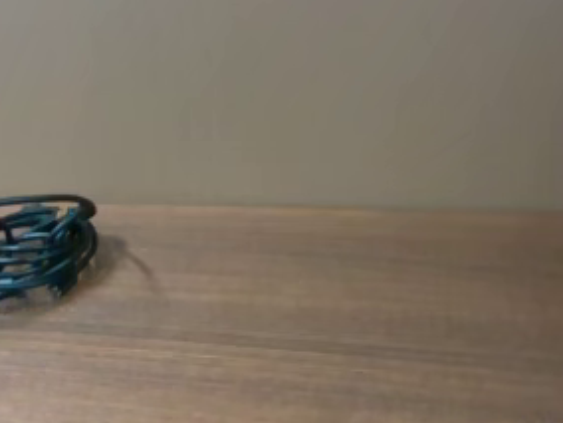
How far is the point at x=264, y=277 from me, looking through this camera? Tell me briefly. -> The point at x=264, y=277 is at a depth of 51.5 cm.
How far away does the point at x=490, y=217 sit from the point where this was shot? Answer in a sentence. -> From where the picture was taken, the point at x=490, y=217 is about 60.4 cm away.
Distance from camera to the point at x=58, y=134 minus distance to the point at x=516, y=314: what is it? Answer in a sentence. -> From the viewpoint, the point at x=58, y=134 is farther than the point at x=516, y=314 by approximately 18.5 cm.
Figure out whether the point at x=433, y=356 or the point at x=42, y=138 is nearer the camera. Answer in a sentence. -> Of the point at x=42, y=138 and the point at x=433, y=356, the shallower in depth is the point at x=433, y=356.
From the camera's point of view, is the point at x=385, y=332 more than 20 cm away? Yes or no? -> Yes
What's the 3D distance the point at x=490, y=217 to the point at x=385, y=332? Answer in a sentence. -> Between the point at x=490, y=217 and the point at x=385, y=332, the distance is 21.5 cm.
